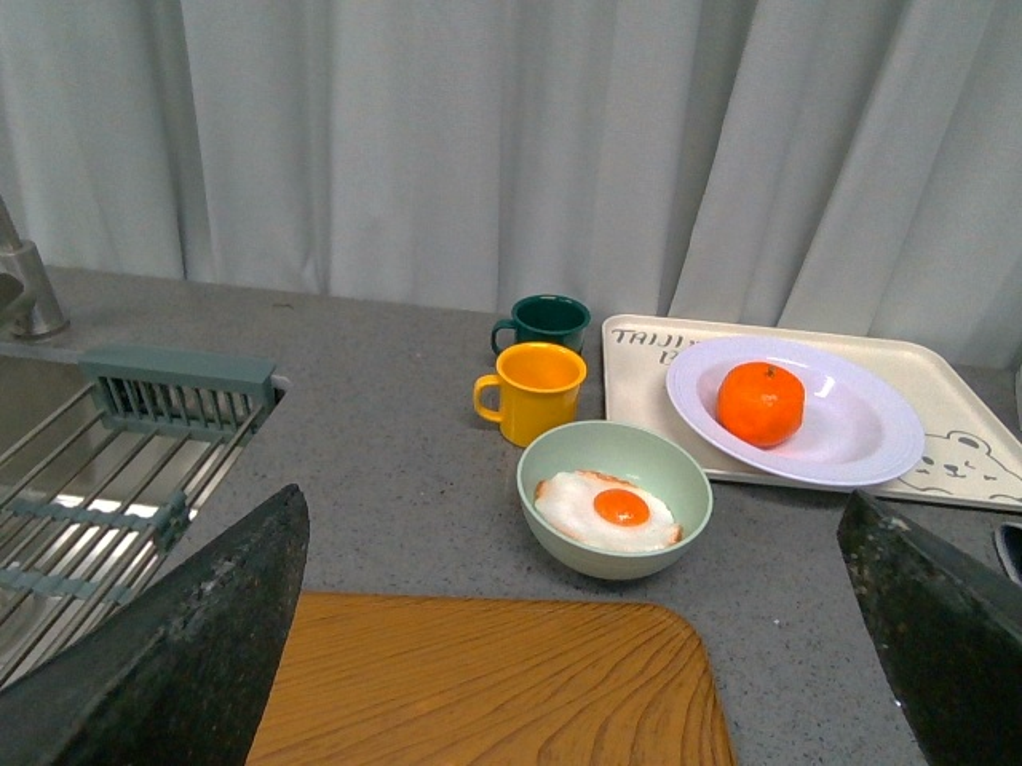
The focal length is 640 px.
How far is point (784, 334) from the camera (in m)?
0.716
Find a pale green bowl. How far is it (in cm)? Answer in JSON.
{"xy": [623, 450], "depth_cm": 49.0}
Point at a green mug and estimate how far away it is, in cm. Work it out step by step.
Location: (540, 318)
Endpoints: (493, 324), (588, 322)
Size in pixels = √((588 − 493)² + (324 − 322)²) = 95 px
Real size ≈ 9.4 cm
Depth = focal length × real size ÷ size in pixels = 640 × 9.4 ÷ 95 = 63.3 cm
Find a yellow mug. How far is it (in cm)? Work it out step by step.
Location: (540, 375)
Endpoints: (500, 427), (569, 349)
Size in pixels = √((569 − 500)² + (427 − 349)²) = 104 px
Real size ≈ 9.0 cm
Depth = focal length × real size ÷ size in pixels = 640 × 9.0 ÷ 104 = 55.4 cm
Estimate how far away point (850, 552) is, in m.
0.096
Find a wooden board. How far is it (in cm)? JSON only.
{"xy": [388, 679], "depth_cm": 35.0}
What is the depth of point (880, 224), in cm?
63.4
